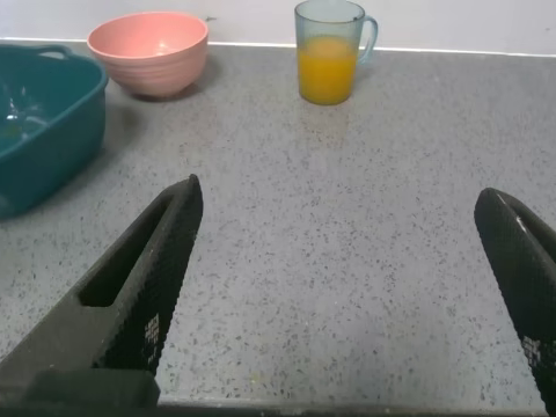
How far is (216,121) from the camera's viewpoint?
0.478 meters

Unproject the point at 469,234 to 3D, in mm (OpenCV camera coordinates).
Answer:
(178, 24, 334)

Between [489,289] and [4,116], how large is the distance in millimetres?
551

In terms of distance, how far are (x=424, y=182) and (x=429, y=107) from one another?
157 mm

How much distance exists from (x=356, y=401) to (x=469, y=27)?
0.603 m

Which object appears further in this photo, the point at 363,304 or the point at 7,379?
the point at 363,304

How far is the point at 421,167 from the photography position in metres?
0.403

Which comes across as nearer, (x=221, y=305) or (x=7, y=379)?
(x=7, y=379)

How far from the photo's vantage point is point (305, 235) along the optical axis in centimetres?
34.1

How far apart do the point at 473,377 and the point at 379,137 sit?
0.284 m

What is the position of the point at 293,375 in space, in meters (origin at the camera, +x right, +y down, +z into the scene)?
(0.011, 0.114, 0.254)

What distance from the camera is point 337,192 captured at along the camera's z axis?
379 mm

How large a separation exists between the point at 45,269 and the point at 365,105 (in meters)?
0.400

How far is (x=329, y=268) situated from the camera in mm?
315

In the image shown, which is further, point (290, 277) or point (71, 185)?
point (71, 185)

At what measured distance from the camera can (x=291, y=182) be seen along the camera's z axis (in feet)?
1.289

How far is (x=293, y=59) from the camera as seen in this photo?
599 mm

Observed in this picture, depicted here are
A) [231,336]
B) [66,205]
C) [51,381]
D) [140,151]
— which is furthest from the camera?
[140,151]

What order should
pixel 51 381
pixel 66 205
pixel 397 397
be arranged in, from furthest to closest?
pixel 66 205
pixel 397 397
pixel 51 381

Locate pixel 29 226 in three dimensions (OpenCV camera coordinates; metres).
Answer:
(-0.228, 0.017, 0.362)

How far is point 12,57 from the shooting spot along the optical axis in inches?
17.62

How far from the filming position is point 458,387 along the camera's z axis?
243mm

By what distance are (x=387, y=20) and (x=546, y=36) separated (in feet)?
0.868
